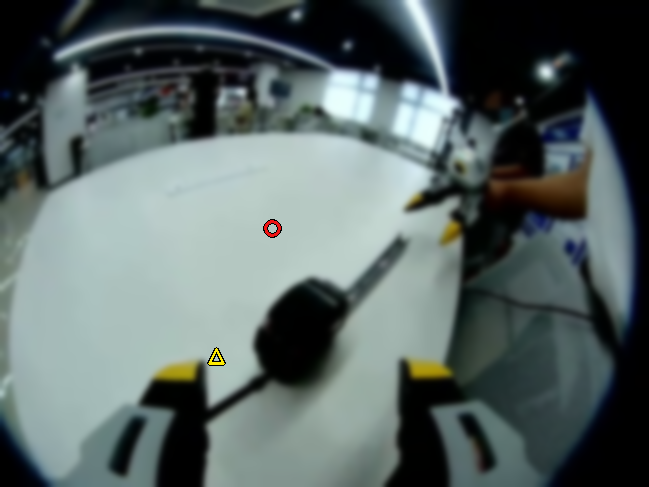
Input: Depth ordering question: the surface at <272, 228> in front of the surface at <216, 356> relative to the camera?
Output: No.
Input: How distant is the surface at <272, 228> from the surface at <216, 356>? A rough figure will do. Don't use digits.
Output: Twenty-two centimetres.
